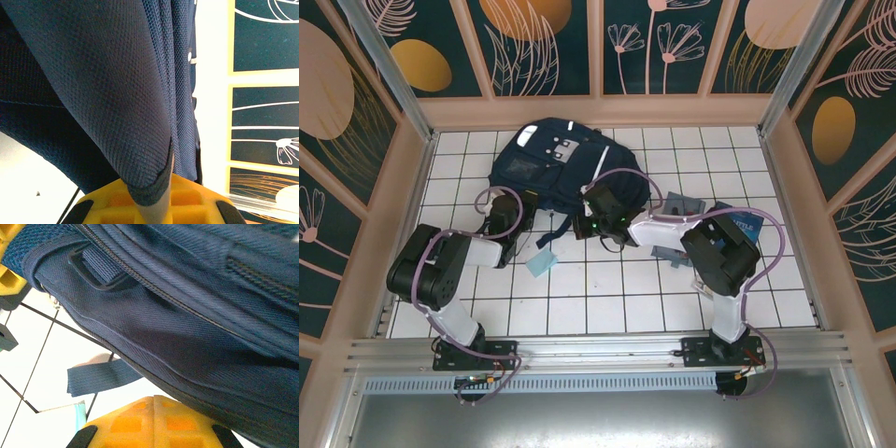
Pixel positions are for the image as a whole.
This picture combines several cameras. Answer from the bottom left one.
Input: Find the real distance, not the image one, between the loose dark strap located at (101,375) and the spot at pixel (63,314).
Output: About 4.0 in
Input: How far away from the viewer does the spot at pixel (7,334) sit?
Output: About 5.4 in
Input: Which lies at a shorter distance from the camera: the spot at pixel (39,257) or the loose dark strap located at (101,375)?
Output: The spot at pixel (39,257)
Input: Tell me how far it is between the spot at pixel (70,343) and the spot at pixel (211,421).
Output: About 6.9 in
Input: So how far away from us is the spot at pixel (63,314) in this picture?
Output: About 8.4 in
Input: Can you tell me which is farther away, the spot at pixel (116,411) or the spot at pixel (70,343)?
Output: The spot at pixel (70,343)
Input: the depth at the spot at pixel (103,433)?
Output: About 2.3 in
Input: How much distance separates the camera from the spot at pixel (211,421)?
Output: About 2.6 in
